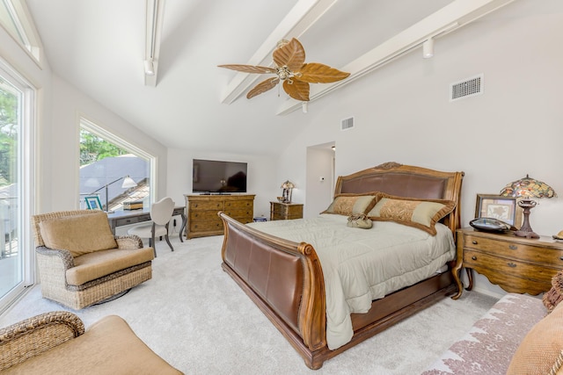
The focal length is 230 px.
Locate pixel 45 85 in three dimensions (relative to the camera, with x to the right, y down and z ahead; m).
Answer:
(-2.84, -1.23, 2.74)

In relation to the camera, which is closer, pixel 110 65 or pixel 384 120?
pixel 110 65

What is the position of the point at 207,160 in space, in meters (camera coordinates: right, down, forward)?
(-1.82, -0.67, 5.59)

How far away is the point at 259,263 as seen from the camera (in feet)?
7.14

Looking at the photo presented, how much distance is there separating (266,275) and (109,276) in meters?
1.64

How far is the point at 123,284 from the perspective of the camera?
7.97ft

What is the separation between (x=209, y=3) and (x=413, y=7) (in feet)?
7.09

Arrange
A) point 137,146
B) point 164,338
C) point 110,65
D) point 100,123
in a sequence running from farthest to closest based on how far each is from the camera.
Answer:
1. point 137,146
2. point 100,123
3. point 110,65
4. point 164,338

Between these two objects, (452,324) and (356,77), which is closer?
(452,324)

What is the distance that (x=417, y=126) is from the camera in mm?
3350

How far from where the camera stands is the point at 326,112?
4914 mm

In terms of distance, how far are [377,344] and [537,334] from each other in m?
1.37

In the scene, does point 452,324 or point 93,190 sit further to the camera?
point 93,190

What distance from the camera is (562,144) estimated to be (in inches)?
87.4

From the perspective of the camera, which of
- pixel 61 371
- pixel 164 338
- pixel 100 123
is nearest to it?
pixel 61 371

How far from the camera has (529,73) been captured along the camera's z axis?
2.40m

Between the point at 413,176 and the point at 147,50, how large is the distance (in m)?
3.67

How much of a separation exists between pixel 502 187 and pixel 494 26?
1.83 m

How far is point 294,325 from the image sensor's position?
5.55 feet

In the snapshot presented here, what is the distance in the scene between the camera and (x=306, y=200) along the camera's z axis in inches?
217

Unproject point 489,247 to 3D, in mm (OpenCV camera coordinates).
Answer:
(2068, 594, 2262)

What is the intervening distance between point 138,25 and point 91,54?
0.91 meters

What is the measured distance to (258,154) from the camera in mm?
6340
